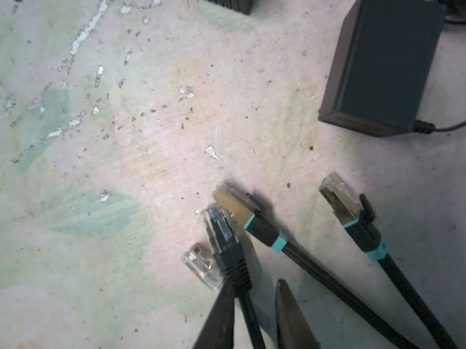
1. If someone behind the camera can't find the power adapter located at (381, 60), should I say check to the right or left of the black plug located at (221, 231)?
right
2. If the photo were flipped upside down, which of the black plug located at (221, 231) or the power adapter located at (381, 60) would end up nearer the top edge?
the black plug
3. Suppose the picture is reflected across a vertical line. Would the power adapter located at (381, 60) then sit to the left or right of the black plug located at (221, 231)?
left
